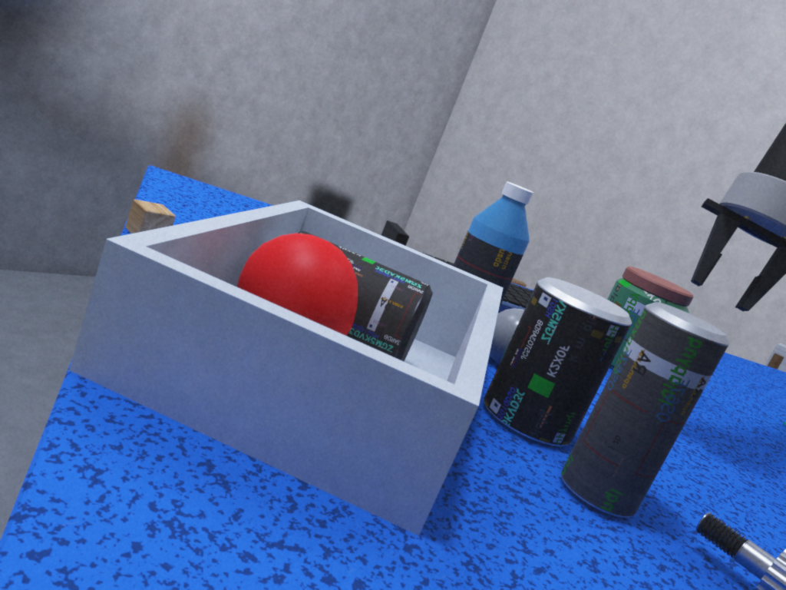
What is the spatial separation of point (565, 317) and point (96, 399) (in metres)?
0.30

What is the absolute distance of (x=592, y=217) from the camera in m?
3.22

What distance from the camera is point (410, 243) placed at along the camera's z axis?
3930mm

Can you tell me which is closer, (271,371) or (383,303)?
(271,371)

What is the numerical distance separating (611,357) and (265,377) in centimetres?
27.2

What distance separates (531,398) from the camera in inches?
19.77

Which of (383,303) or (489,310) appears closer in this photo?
(383,303)

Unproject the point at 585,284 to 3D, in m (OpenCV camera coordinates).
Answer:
(0.890, -0.048, 3.224)

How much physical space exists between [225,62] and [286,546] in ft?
8.99

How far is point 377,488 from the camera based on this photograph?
34.4 centimetres

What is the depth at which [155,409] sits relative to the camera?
35.9 centimetres

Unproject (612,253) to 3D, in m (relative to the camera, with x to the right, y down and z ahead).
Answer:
(0.993, -0.189, 3.145)

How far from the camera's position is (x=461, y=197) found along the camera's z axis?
12.180ft

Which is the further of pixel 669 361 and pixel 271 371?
pixel 669 361

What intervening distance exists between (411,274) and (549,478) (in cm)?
22.2

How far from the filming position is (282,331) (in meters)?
0.34

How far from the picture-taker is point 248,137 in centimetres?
298.9

